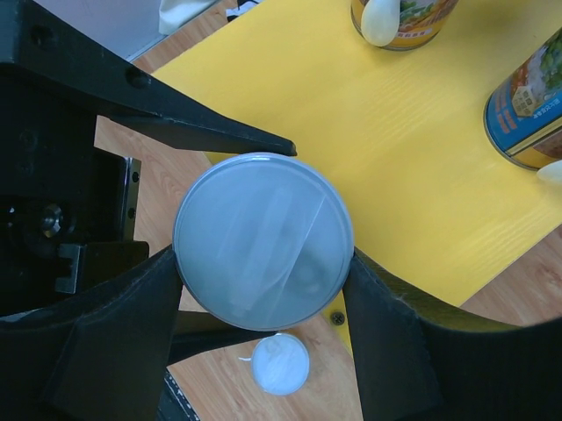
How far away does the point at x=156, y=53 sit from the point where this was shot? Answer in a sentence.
The point at x=156, y=53 has a depth from the camera of 64.5 cm.
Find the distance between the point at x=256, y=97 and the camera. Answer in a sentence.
Measured from the camera, the point at x=256, y=97 is 22.8 cm away.
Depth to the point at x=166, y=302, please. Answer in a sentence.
The distance from the camera to the point at x=166, y=302 is 12.6 cm.
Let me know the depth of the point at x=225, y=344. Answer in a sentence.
By my estimate, the point at x=225, y=344 is 15.5 cm from the camera.
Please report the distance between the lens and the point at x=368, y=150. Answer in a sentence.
Looking through the camera, the point at x=368, y=150 is about 21.6 cm away.
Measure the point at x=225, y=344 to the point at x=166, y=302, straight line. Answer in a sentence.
The point at x=225, y=344 and the point at x=166, y=302 are 4.3 cm apart.
